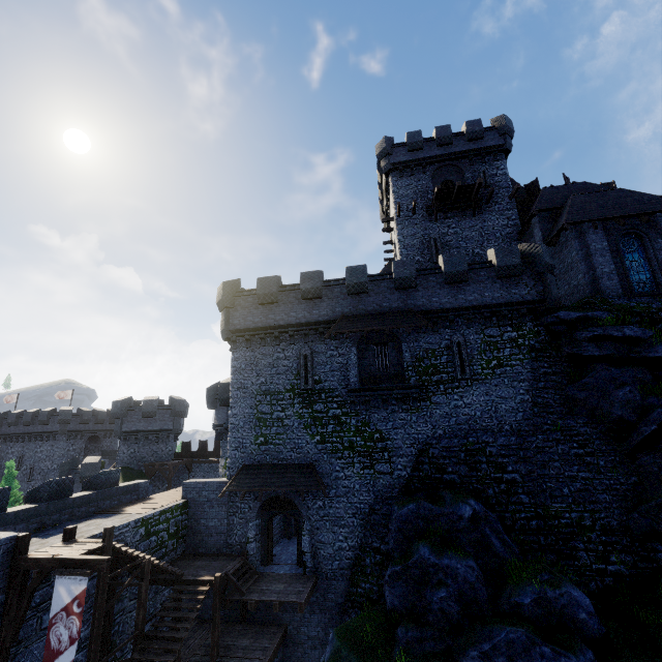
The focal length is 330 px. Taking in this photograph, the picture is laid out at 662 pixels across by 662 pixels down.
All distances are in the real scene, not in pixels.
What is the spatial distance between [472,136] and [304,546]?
110 ft

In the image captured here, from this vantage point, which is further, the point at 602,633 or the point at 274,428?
the point at 274,428

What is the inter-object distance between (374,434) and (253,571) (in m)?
9.58

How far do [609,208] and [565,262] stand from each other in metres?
3.84

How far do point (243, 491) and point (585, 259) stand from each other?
78.9ft

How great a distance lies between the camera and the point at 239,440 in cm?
2050

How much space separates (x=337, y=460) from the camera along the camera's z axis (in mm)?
19141

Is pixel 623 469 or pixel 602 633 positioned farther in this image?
pixel 623 469

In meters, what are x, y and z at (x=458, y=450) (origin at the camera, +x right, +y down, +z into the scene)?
(6.87, 6.42, 17.80)

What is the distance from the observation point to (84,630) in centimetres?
1290

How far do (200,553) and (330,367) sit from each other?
12.9m

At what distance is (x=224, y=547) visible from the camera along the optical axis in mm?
18891

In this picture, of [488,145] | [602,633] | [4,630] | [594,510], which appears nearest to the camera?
[4,630]

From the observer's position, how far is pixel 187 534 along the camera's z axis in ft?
63.9

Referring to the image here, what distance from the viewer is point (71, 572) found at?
31.9 ft

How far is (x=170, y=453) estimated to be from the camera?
35219 millimetres

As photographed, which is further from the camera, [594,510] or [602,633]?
[594,510]

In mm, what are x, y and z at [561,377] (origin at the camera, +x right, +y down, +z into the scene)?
(12581, 2516, 18094)

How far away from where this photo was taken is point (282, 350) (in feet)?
70.7

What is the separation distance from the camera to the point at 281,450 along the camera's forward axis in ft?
65.2

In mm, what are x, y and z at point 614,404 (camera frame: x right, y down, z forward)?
(13939, 3631, 16250)

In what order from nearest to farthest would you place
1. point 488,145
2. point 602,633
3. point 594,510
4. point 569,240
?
point 602,633 → point 594,510 → point 569,240 → point 488,145

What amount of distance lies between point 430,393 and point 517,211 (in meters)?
19.6
